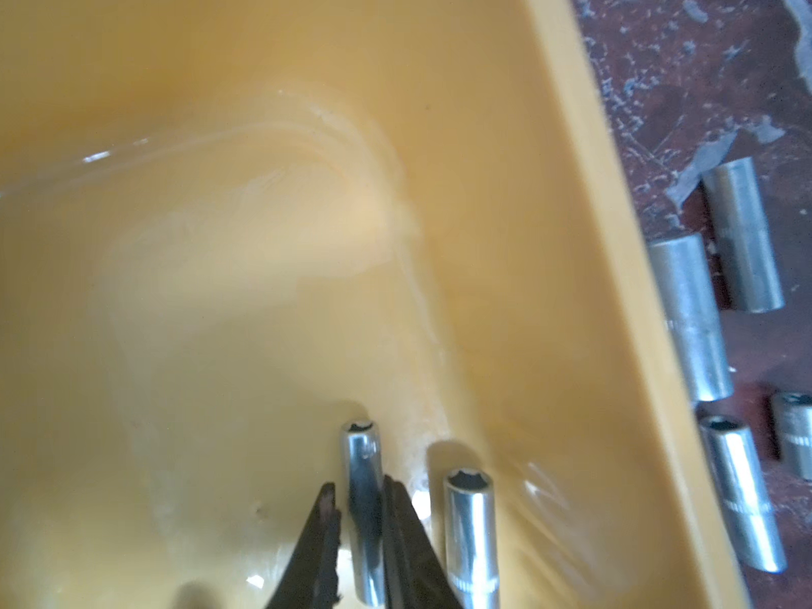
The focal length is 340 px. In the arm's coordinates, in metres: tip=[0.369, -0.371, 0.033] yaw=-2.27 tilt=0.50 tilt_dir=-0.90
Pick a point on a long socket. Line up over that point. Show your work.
Long socket: at (360, 432)
Going straight down, the gripper lands at: (360, 494)
Error right in the picture ≈ 0.000 m
Error up in the picture ≈ 0.016 m
Picture right, in the arm's axes = (cos(yaw), sin(yaw)) = (cos(-2.27), sin(-2.27)) = (-0.644, -0.765)
Picture up, in the arm's axes = (-sin(yaw), cos(yaw)) = (0.765, -0.644)
Move = error right × picture right + error up × picture up = 0.000 × (-0.644, -0.765) + 0.016 × (0.765, -0.644) = (0.012, -0.010) m
Target = tip + move = (0.369, -0.371) + (0.012, -0.010) = (0.381, -0.381) m
Distance to move = √(0.012² + (-0.010)²) = 0.016 m
Lined up already (within 0.02 m)? 0.016 < 0.02, so yes
